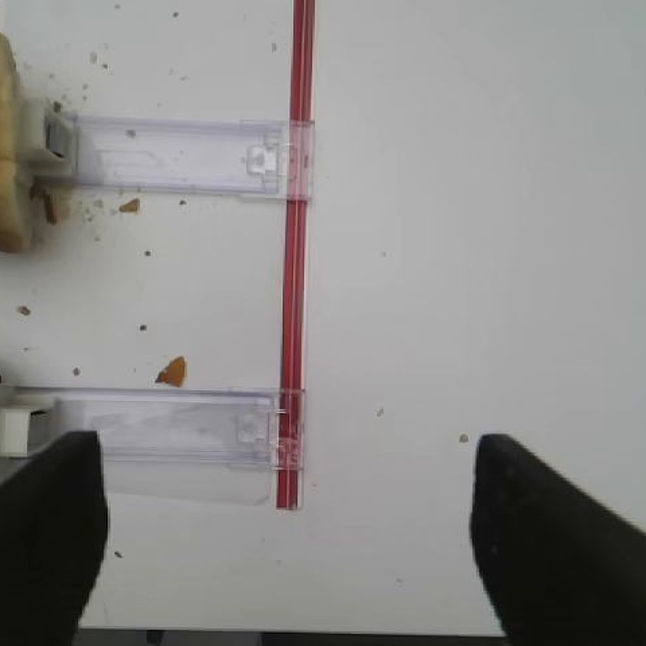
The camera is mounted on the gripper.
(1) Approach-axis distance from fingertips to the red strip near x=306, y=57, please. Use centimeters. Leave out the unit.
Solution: 25.2
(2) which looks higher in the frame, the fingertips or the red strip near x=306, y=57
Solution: the red strip near x=306, y=57
